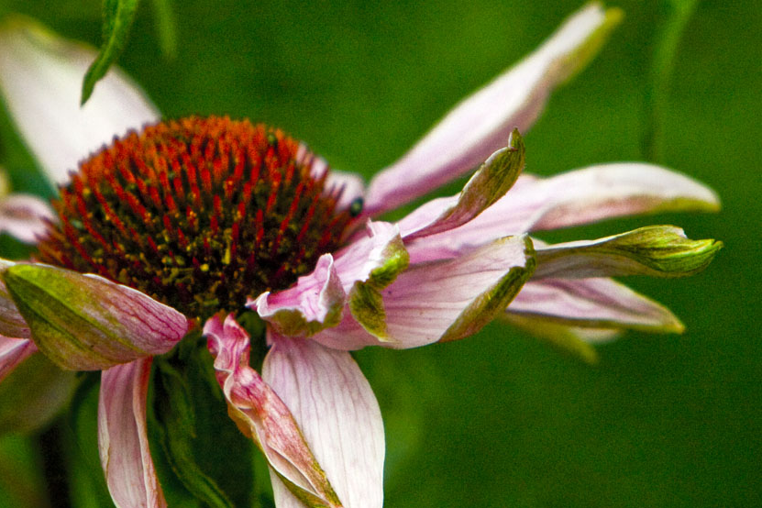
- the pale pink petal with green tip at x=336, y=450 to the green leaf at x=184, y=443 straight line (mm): 14
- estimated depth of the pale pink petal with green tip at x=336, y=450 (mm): 123
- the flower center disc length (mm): 32
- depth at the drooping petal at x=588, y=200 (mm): 146
